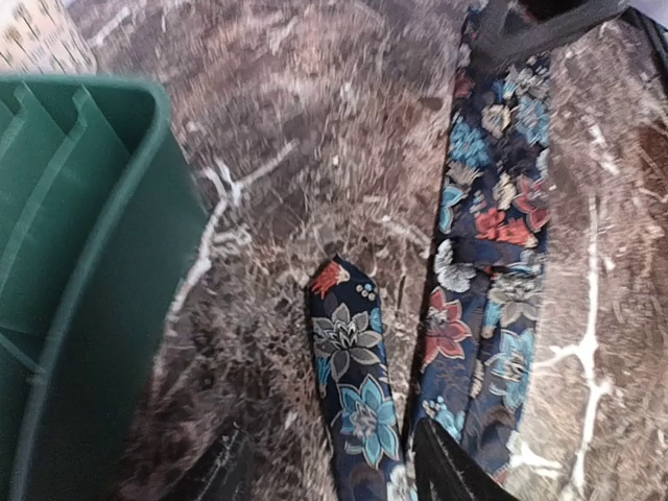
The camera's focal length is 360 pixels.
> Tell me the distance from the camera to the surface at <552, 164>.
197 mm
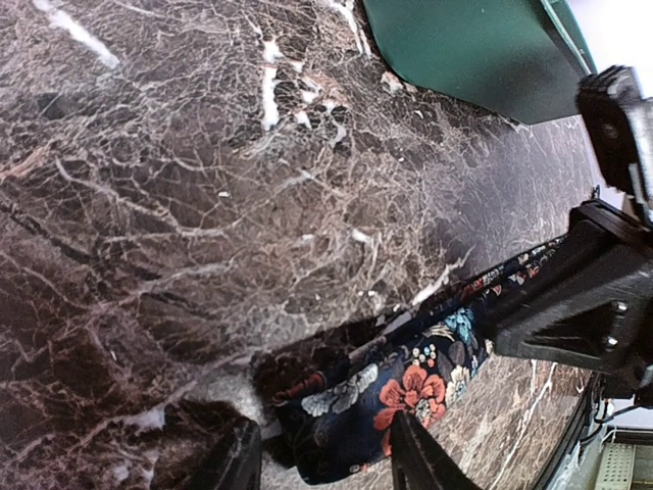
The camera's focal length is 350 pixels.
> Tell me the distance from the camera to the surface at <113, 466>.
71 mm
